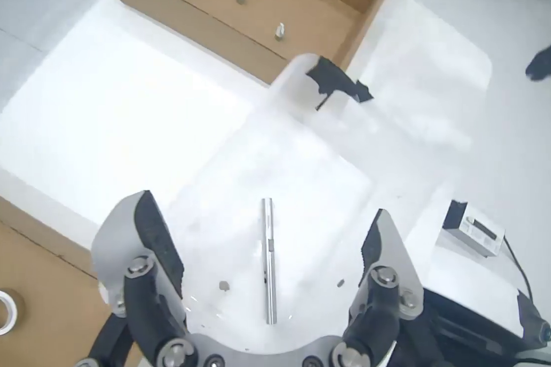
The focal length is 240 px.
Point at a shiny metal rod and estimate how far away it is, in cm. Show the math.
Location: (268, 208)
Endpoints: (266, 198), (271, 324)
Size in the image = √((271 - 266)² + (324 - 198)²) = 126 px
Physical size ≈ 15.8 cm
Depth = focal length × physical size / size in the image = 240 × 15.8 / 126 = 30.1 cm
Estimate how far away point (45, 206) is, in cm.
27.5
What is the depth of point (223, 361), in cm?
5.9
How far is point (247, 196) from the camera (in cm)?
31.1
